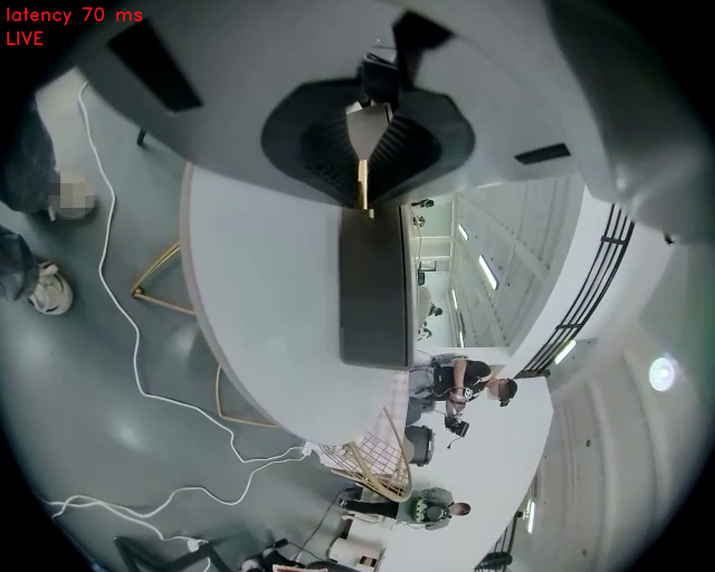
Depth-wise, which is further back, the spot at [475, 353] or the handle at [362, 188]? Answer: The spot at [475, 353].
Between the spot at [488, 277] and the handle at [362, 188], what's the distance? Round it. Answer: 4.0 m.
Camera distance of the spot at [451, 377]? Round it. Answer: 1.2 m.
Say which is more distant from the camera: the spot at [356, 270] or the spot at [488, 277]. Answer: The spot at [488, 277].
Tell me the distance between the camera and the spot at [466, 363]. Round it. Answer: 1.2 m.
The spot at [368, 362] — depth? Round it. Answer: 0.1 m.
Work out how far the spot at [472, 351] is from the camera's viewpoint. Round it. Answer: 2.5 m.
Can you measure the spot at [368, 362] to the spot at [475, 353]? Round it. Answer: 3.2 m.
